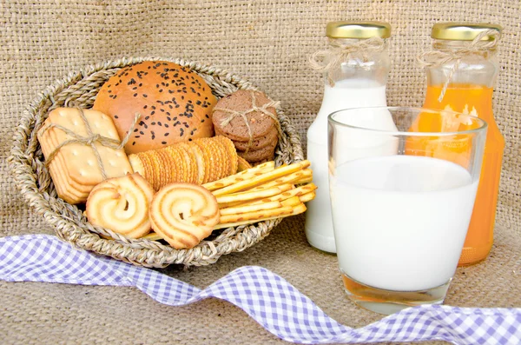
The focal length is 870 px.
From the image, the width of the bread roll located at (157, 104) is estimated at 8.8 cm.
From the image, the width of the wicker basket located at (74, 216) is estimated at 19.4 cm.
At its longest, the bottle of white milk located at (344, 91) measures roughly 16.7 cm.
